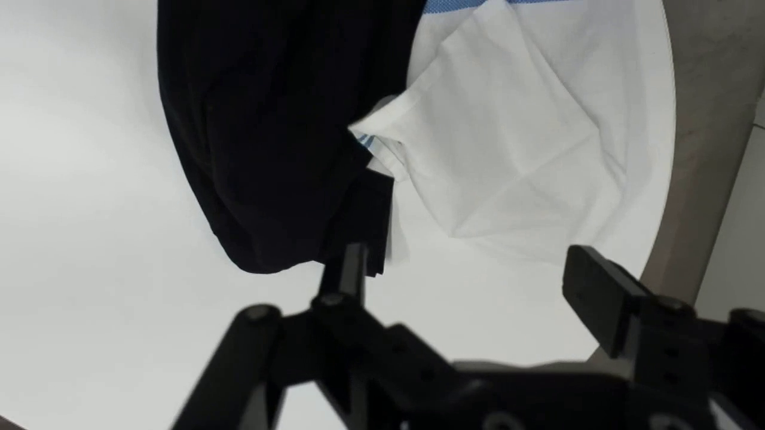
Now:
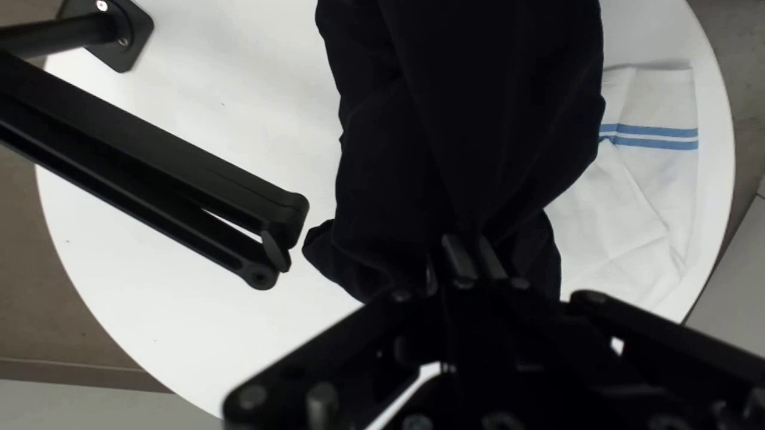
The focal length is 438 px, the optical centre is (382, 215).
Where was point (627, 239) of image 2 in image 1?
[539, 151]
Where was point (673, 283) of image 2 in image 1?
[616, 204]
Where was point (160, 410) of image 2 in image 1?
out of view
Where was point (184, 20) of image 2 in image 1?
out of view
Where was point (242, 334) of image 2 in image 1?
[93, 352]
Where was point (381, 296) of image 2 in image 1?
on the gripper
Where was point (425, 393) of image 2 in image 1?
on the gripper
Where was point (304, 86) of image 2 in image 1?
out of view
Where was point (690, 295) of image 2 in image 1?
[644, 218]
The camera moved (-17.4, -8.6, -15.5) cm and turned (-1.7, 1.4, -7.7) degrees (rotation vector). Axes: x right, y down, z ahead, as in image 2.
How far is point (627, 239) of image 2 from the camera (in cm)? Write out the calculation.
In image 1: (539, 151)
Lens distortion: small
Corrected for the turn = (539, 151) rotated by (1.7, -1.4, 7.7) degrees = (536, 159)
Parallax in x = 536 - 627 = -91 px
Pixels from centre = 536 - 382 = 154 px
Depth = (focal length * move right - pixels from centre * move ahead) / parallax = (438 * (-17.4) - 154 * (-15.5)) / (-91) = (-7621.2 - (-2387)) / (-91) = -5234.2 / (-91) = 57.5 cm
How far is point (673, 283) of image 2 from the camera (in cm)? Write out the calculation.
In image 1: (616, 204)
Lens distortion: small
Corrected for the turn = (616, 204) rotated by (1.7, -1.4, 7.7) degrees = (603, 222)
Parallax in x = 603 - 673 = -70 px
Pixels from centre = 603 - 382 = 221 px
Depth = (focal length * move right - pixels from centre * move ahead) / parallax = (438 * (-17.4) - 221 * (-15.5)) / (-70) = (-7621.2 - (-3425.5)) / (-70) = -4195.7 / (-70) = 59.9 cm
